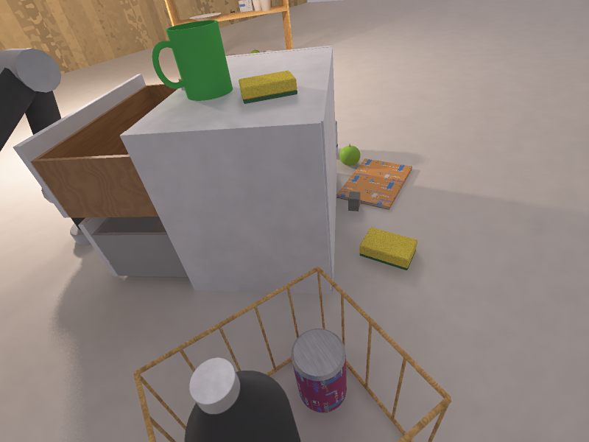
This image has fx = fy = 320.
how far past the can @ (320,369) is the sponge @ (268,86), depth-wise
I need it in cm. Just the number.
8.8
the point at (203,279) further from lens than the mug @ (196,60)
Yes.
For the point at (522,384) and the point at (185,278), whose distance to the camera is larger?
point at (185,278)
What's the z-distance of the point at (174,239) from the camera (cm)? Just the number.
58.7
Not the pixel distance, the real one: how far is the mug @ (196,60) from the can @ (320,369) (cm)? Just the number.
49.2
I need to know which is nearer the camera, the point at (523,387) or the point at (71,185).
point at (523,387)
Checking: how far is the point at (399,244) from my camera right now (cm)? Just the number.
67.3
